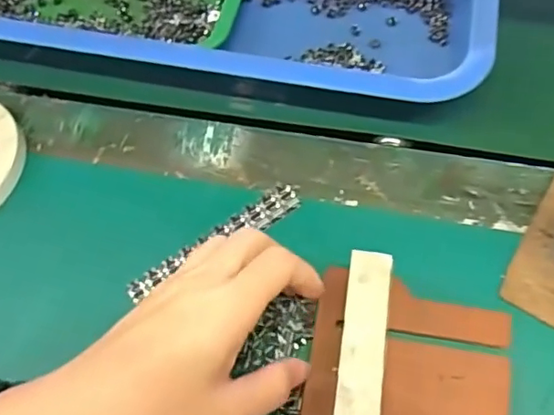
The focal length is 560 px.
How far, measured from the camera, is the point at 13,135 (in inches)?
14.40

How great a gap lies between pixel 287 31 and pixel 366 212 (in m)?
0.155

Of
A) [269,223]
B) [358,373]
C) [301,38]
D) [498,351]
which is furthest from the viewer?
[301,38]

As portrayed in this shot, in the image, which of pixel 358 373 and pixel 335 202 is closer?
pixel 358 373

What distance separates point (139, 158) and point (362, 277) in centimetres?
17.6

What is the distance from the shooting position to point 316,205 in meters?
0.338

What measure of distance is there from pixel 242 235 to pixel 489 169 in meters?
0.161

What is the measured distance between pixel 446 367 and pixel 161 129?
0.745ft

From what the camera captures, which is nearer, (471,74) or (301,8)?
(471,74)

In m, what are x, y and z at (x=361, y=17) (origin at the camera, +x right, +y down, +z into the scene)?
(0.064, -0.142, 0.399)

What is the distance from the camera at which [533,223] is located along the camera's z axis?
1.035 ft

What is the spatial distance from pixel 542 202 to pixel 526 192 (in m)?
0.012

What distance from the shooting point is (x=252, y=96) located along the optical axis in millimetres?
381

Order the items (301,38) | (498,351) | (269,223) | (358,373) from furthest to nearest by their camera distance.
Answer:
(301,38), (269,223), (498,351), (358,373)

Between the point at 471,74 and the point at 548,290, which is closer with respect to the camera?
the point at 548,290

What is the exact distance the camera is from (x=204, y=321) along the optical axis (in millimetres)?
242

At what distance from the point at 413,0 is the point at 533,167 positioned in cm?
15.9

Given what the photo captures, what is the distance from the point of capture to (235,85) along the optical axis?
0.381m

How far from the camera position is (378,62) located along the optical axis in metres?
0.377

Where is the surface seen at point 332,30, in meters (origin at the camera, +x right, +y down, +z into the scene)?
(0.041, -0.131, 0.397)

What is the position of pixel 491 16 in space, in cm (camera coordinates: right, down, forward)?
(14.3, -12.7, 35.1)

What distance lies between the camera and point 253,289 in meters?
0.257

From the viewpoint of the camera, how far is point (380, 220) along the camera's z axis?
1.083 ft
